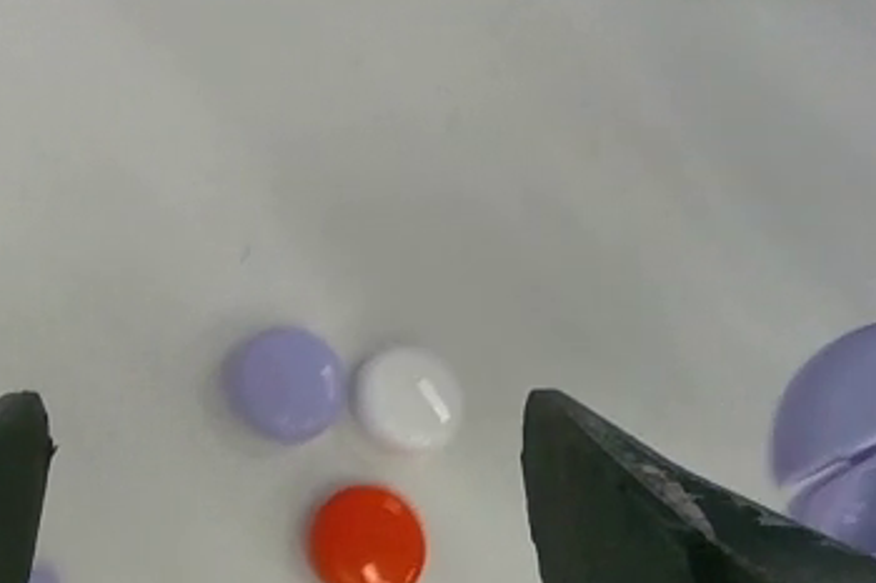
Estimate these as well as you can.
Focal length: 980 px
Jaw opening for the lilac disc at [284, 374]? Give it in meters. 0.049 m
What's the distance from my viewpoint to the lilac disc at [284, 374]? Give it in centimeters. 40.4 cm
